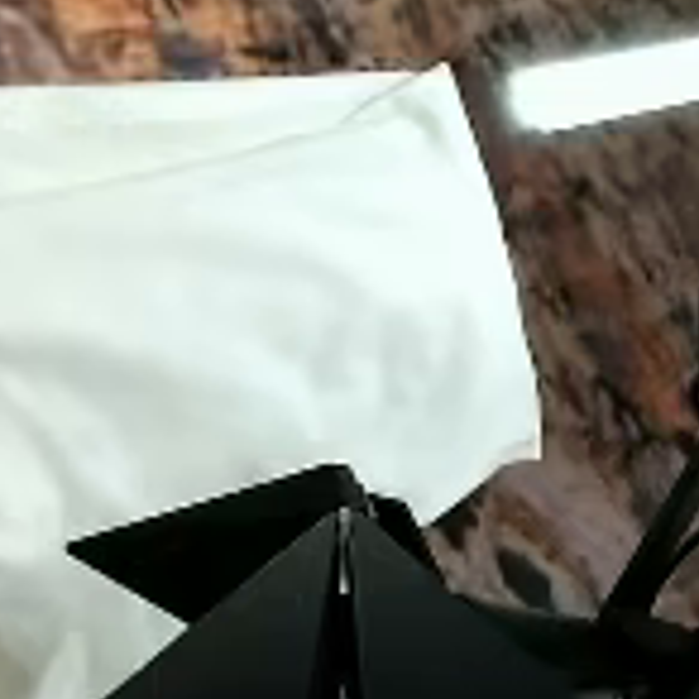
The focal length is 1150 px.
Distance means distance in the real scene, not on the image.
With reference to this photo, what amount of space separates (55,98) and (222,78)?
75 mm

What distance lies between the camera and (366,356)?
49.6 centimetres

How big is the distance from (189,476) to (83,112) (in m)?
0.142

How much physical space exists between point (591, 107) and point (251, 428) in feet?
0.888

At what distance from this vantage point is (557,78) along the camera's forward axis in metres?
0.590

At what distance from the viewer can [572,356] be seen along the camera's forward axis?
23.01 inches

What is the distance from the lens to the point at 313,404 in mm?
478

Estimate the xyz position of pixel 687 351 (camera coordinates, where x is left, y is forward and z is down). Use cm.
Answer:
(-18.4, 63.0, 0.1)

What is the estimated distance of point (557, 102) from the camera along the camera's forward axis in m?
0.589

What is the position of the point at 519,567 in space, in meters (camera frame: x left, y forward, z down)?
(-0.082, 0.553, 0.105)

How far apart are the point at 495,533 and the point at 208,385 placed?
0.173 meters

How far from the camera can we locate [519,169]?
56.7 cm

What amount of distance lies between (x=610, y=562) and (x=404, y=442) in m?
0.155

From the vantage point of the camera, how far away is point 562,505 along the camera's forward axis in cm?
57.5

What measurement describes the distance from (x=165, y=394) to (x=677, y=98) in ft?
1.189

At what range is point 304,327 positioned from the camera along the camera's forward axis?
0.478 metres

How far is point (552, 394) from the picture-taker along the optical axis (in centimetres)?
57.5

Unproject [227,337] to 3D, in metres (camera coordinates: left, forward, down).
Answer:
(0.048, 0.456, -0.005)
